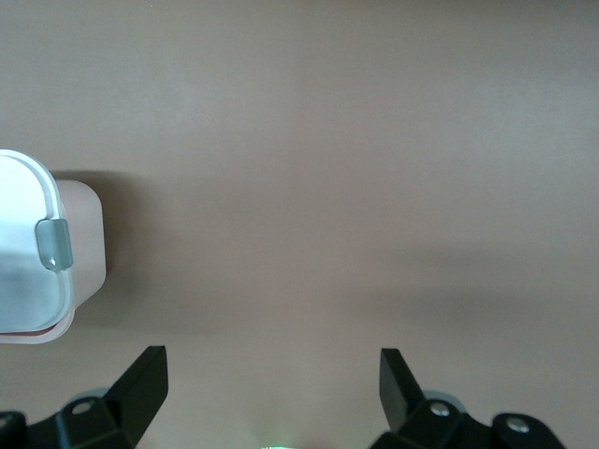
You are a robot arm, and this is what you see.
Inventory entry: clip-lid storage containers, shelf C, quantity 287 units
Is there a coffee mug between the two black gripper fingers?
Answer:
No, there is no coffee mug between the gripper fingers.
Estimate the camera's range to the surface at (372, 413). Measure in centimeters. Format: JSON
Answer:
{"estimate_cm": 66.2}
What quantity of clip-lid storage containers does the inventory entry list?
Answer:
The entry lists 287 units.
How far from the camera would you say the box at (82, 234) is, in centimeters? Format: JSON
Answer:
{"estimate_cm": 51.7}
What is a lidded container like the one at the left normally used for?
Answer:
It is normally used for storing things such as food.
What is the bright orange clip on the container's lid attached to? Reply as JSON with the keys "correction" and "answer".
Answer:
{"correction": "The clip is grey-green, not bright orange.", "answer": "It is attached at the edge of the container's pale lid."}
How far away from the viewer does the surface at (304, 307) sit, in centimeters? Format: JSON
Answer:
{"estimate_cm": 62.5}
What's the z-distance of the surface at (85, 372) from the camera, in centimeters? Format: JSON
Answer:
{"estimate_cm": 66.0}
